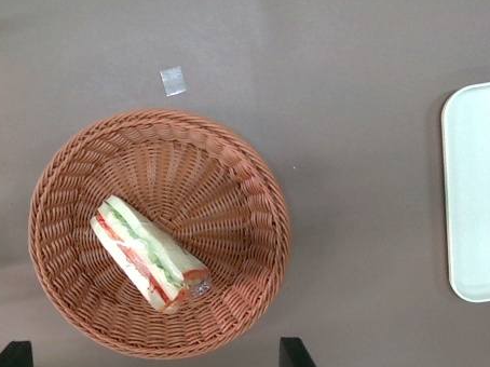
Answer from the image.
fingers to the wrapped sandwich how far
Around 26.9 cm

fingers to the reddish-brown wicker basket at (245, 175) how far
Around 32.8 cm

